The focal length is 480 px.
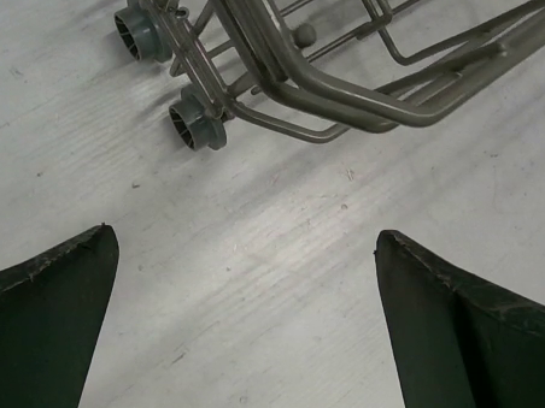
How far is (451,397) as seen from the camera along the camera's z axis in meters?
0.090

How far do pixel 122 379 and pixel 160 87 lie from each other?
0.156 m

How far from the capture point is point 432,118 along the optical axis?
0.123m

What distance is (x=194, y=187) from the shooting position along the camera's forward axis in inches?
10.20

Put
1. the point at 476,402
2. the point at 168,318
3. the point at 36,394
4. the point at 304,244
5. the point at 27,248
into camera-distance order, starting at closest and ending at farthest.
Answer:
the point at 476,402, the point at 36,394, the point at 27,248, the point at 168,318, the point at 304,244

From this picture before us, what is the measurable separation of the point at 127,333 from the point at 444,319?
0.637 ft

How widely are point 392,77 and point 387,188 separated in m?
0.071

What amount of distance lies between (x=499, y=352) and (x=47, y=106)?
9.12 inches

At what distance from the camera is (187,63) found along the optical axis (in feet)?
0.592

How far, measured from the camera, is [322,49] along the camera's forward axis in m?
0.275

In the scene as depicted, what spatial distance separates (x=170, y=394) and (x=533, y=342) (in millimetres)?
227

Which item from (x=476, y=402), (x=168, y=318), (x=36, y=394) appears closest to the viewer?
(x=476, y=402)

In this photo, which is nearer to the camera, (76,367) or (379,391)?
(76,367)

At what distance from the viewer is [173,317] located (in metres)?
0.255

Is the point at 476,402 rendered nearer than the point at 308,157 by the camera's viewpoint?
Yes

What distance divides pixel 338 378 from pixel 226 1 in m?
0.233

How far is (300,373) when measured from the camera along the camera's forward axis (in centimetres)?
27.9

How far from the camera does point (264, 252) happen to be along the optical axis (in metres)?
0.272

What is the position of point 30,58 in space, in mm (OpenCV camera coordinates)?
(-122, -74, 232)

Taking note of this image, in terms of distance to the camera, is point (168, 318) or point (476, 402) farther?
point (168, 318)

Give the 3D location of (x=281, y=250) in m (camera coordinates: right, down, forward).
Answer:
(0.005, 0.027, 0.275)

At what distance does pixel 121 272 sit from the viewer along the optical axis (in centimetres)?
24.6

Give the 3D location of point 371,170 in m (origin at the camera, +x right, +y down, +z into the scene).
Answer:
(0.062, -0.021, 0.295)
